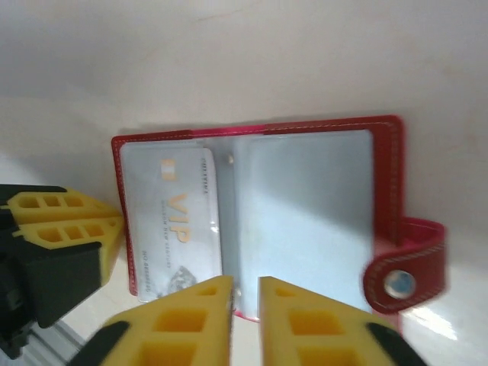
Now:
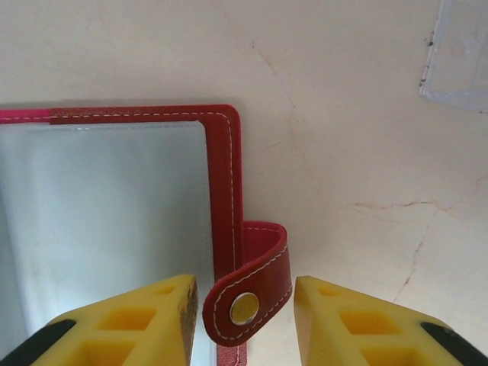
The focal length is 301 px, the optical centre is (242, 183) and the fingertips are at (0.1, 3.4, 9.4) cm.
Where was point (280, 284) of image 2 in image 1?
[436, 275]
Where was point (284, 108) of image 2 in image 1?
[462, 114]
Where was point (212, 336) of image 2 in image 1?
[368, 299]
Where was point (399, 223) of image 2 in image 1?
out of view
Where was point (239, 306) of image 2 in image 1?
[394, 280]
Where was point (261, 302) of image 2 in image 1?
[417, 284]
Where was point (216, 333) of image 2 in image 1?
[371, 297]
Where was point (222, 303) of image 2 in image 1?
[379, 273]
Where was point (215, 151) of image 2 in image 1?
[379, 155]
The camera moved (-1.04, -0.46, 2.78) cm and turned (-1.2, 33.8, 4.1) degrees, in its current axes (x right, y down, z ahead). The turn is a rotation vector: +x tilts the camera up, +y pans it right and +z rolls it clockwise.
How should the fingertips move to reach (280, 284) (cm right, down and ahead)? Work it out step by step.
Match in image 1: (436, 275)
Lens distortion: small
Without the rotation = (436, 275) rotated by (1.2, -33.8, -4.1) degrees = (241, 248)
Shift in x = 241 − 280 = -39 px
Pixels from centre = 241 − 242 = -1 px
Depth = (focal length × move right − pixels from centre × move ahead) ÷ shift = (301 × (-1.04) − (-1) × 2.78) ÷ (-39) = (-313.04 − (-2.78)) ÷ (-39) = -310.26 ÷ (-39) = 8.0 cm
Right of the camera = (x − centre x) × depth ÷ focal length = (280 − 242) × 8.0 ÷ 301 = 1.0 cm
Down from the camera = (y − centre y) × depth ÷ focal length = (284 − 183) × 8.0 ÷ 301 = 2.7 cm
Offset = (right, down, depth) − fingertips = (1.0, 2.7, 8.0) − (0.1, 3.4, 9.4) = (0.9, -0.7, -1.4) cm
If I closed now, would that point be between the fingertips? maybe
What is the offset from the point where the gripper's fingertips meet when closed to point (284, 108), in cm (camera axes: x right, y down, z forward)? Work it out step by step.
Match in image 1: (462, 114)
Lens distortion: small
Without the rotation = (462, 114) rotated by (1.2, -33.8, -4.1) degrees = (251, 114)
Shift in x = 251 − 284 = -33 px
Pixels from centre = 251 − 242 = 9 px
Depth = (focal length × move right − pixels from centre × move ahead) ÷ shift = (301 × (-1.04) − 9 × 2.78) ÷ (-33) = (-313.04 − 25.02) ÷ (-33) = -338.06 ÷ (-33) = 10.2 cm
Right of the camera = (x − centre x) × depth ÷ focal length = (284 − 242) × 10.2 ÷ 301 = 1.4 cm
Down from the camera = (y − centre y) × depth ÷ focal length = (108 − 183) × 10.2 ÷ 301 = -2.5 cm
Offset = (right, down, depth) − fingertips = (1.4, -2.5, 10.2) − (0.1, 3.4, 9.4) = (1.3, -5.9, 0.8) cm
If I closed now, would that point be between the fingertips? no
